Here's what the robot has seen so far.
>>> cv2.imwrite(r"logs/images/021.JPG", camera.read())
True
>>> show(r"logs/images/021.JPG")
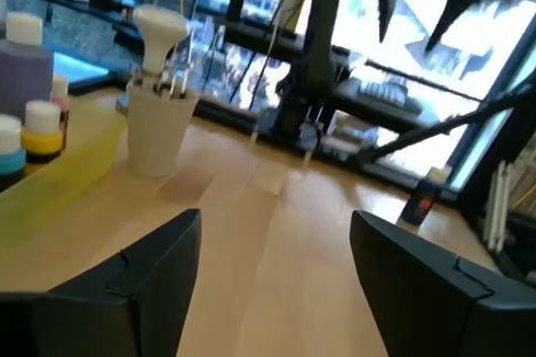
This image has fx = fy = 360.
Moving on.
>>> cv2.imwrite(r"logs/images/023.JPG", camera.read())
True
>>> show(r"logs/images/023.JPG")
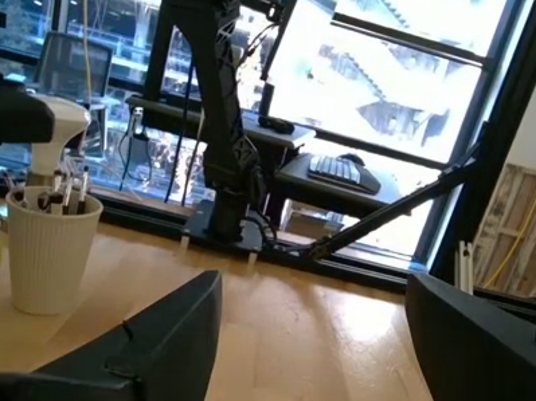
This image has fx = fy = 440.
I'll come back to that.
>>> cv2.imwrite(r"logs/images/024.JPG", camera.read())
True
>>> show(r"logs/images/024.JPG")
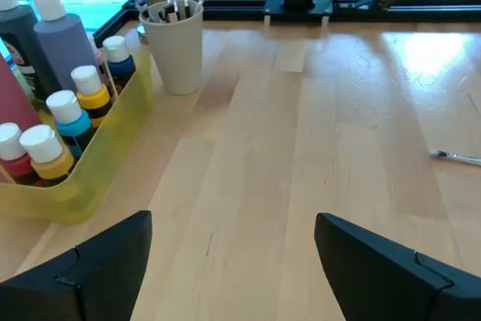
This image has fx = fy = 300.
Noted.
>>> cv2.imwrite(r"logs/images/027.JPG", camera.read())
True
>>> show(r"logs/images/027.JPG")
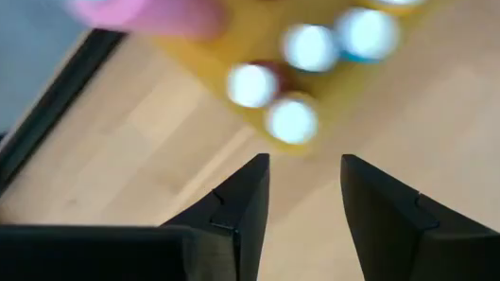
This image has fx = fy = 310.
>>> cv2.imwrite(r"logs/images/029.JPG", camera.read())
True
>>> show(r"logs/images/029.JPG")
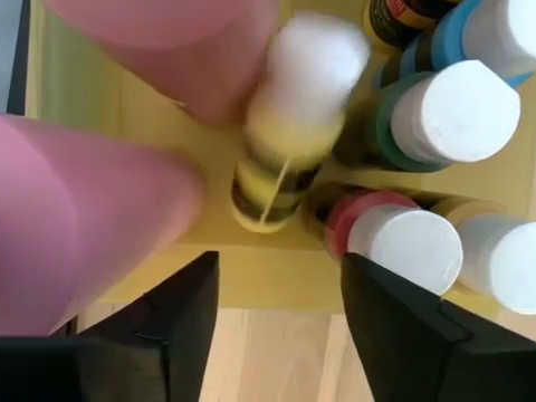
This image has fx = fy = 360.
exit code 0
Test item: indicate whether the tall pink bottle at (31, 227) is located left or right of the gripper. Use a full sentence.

With the gripper as reference, the tall pink bottle at (31, 227) sits to the left.

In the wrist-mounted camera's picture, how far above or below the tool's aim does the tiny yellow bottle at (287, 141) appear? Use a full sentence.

To bring the jaws onto the tiny yellow bottle at (287, 141) vertically in the wrist view, the gripper should travel 3.2 cm up.

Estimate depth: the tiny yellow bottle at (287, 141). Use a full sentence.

The distance from the camera to the tiny yellow bottle at (287, 141) comes out to 13.0 cm.

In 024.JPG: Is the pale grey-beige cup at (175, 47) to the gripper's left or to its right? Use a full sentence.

With respect to the fingers, the pale grey-beige cup at (175, 47) is located on the left.

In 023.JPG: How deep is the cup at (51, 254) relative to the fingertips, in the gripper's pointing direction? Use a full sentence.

Along where the gripper points, the separation between its tips and the cup at (51, 254) is 26.0 cm.

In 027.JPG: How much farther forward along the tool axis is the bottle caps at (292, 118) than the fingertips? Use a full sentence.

The approach depth from the fingertips to the bottle caps at (292, 118) is about 7.8 cm.

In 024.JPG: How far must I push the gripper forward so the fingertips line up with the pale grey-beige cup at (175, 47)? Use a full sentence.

The forward offset of the pale grey-beige cup at (175, 47) from the gripper's fingertips along the gripper's axis is 32.7 cm.

